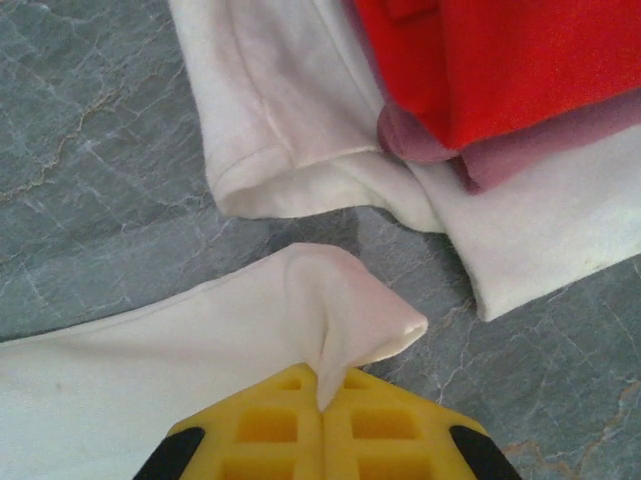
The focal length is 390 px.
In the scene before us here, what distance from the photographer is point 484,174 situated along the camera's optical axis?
0.105 m

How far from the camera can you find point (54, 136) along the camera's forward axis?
0.125 m

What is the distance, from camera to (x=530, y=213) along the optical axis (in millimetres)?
117

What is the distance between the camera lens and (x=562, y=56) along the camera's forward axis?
6.7 centimetres

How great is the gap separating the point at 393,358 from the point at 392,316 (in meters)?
0.042

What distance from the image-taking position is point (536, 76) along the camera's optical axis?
69 millimetres

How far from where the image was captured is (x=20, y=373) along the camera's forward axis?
12.1 cm

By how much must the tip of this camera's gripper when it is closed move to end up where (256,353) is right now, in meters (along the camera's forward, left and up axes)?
(0.029, 0.022, -0.002)

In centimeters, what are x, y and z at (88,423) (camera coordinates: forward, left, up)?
(12.1, 7.3, -5.8)

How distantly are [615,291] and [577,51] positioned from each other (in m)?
0.098

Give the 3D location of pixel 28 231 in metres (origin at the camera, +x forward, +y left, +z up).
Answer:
(0.124, 0.095, 0.002)

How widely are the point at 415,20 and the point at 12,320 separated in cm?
14.5

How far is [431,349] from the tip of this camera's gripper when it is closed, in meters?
0.049

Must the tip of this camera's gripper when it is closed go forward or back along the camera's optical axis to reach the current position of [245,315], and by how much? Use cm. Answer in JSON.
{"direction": "forward", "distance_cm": 3.0}

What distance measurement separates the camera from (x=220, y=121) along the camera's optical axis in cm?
10.0

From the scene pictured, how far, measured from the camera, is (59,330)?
124 millimetres

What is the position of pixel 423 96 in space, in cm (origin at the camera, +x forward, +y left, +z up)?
(8.6, -2.2, 3.1)

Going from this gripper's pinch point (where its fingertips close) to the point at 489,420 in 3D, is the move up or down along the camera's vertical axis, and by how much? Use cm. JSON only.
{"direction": "down", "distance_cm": 2.6}

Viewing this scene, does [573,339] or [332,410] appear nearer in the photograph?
[332,410]

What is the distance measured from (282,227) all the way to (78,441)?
0.302 ft

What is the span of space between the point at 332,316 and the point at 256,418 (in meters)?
0.034

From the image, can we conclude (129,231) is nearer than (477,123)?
No

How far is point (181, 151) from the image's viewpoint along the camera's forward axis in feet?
0.414
